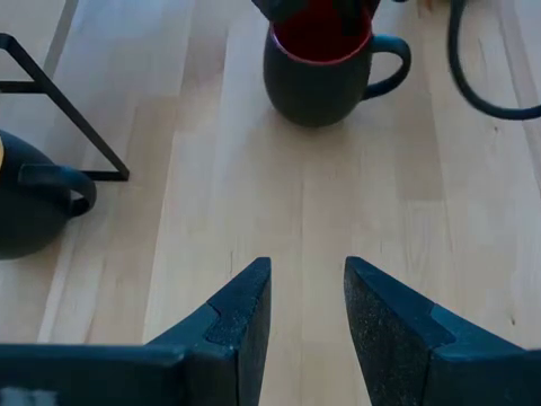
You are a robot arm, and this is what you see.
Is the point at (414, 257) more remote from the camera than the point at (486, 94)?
No
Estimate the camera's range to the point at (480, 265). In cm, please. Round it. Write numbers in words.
Thirty-three centimetres
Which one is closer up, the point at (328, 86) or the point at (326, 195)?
The point at (328, 86)
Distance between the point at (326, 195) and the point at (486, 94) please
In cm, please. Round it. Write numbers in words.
Twenty-two centimetres
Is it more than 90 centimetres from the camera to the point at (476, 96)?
No
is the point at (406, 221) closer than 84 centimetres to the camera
Yes
